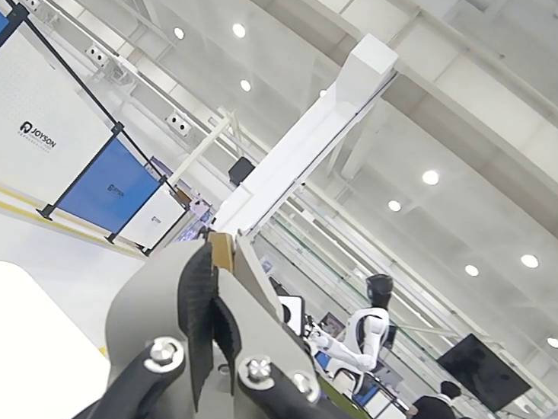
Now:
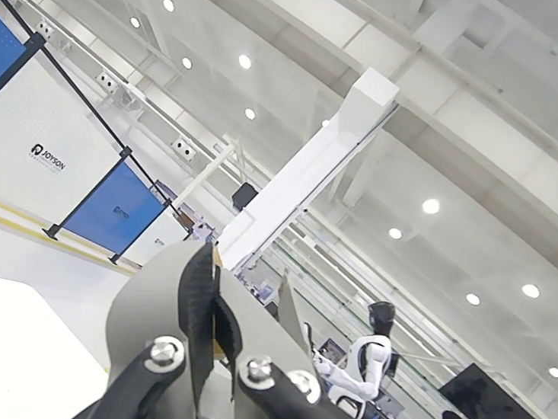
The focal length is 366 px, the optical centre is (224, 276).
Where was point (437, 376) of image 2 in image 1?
[435, 347]
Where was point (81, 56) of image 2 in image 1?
[69, 29]
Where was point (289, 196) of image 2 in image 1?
[287, 170]
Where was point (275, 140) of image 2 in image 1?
[272, 112]
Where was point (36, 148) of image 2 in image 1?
[25, 126]
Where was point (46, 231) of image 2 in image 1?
[40, 211]
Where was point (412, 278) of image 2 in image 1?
[411, 250]
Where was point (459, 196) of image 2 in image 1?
[459, 167]
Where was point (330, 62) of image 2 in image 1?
[327, 29]
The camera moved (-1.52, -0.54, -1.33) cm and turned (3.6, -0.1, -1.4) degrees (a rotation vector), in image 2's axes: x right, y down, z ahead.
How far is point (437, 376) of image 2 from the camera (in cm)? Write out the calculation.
In image 1: (435, 347)
Lens distortion: small
With the camera's turn undone = (435, 347) rotated by (-3.6, 0.1, 1.4) degrees = (437, 377)
Shift in y = 377 - 376 = 1 px, too small to triangulate
Estimated depth ≈ 668.2 cm
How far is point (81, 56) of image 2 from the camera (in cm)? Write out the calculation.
In image 1: (69, 29)
Lens distortion: too large to triangulate
Estimated depth ≈ 720.6 cm
